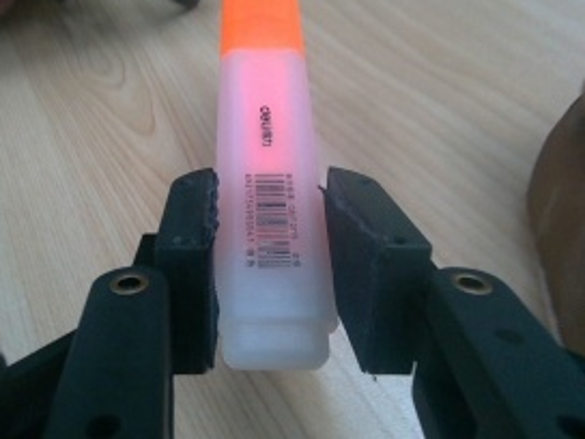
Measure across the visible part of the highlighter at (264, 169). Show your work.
True size: about 2.0 cm
Endpoints: (217, 173), (316, 165)
Apparent size = sqrt((316 - 217)^2 + (173 - 165)^2) = 99 px
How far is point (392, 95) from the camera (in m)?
0.196
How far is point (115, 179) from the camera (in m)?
0.186
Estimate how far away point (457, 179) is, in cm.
16.6
